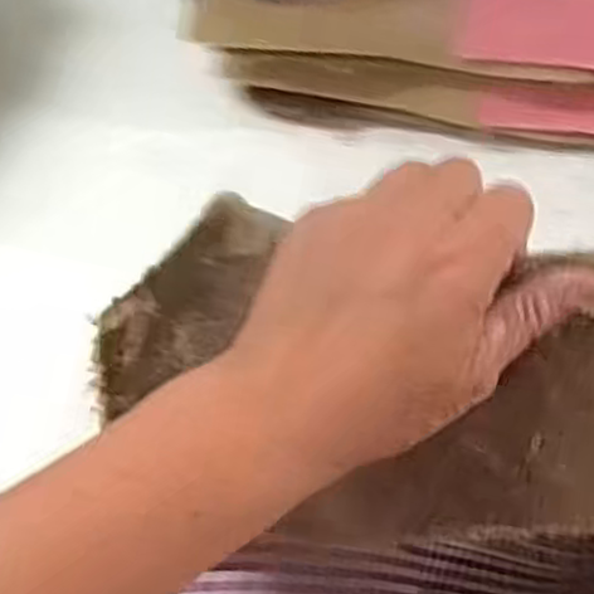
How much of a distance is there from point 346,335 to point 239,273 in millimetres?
68

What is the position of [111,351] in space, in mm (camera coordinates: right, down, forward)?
(-73, 23, 358)

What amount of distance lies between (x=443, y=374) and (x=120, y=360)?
14.0 centimetres

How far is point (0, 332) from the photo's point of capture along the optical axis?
438 millimetres

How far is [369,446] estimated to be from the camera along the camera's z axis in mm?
286

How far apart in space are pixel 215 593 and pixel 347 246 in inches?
8.15

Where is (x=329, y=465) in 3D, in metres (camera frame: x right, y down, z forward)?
(0.011, 0.056, 0.284)

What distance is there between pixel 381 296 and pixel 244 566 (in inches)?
7.72

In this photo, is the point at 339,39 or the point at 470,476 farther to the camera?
the point at 339,39

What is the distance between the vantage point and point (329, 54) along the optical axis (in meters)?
0.40

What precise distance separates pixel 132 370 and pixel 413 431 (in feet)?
0.40

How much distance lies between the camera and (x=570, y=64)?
0.38 meters

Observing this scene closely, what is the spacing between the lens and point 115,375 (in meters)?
0.36

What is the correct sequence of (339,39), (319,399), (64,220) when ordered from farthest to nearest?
(64,220) → (339,39) → (319,399)

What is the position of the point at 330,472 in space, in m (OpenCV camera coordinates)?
(0.011, 0.059, 0.286)

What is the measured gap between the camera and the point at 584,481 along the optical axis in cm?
32.7

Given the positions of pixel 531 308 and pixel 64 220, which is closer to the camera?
pixel 531 308

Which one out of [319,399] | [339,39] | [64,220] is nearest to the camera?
[319,399]

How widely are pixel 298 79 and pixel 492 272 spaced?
166 mm

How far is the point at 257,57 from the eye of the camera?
40.3 cm

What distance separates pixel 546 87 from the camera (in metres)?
0.39

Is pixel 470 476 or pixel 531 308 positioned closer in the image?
pixel 531 308

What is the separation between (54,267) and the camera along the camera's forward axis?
438 mm
